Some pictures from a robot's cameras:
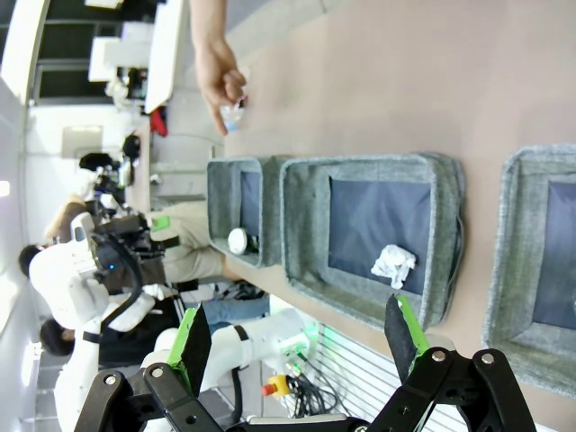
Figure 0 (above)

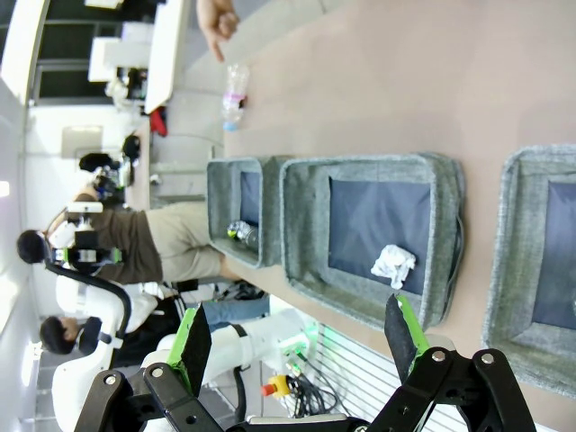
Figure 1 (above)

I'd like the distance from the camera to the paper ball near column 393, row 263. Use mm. 433
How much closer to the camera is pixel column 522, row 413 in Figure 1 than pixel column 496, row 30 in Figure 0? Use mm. 228
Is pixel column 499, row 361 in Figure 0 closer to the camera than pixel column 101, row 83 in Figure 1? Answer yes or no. yes
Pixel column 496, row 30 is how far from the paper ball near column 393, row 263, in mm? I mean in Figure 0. 341
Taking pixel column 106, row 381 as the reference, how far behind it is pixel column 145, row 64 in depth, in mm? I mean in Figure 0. 3341
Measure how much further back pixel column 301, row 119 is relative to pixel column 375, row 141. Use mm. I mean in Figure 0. 148
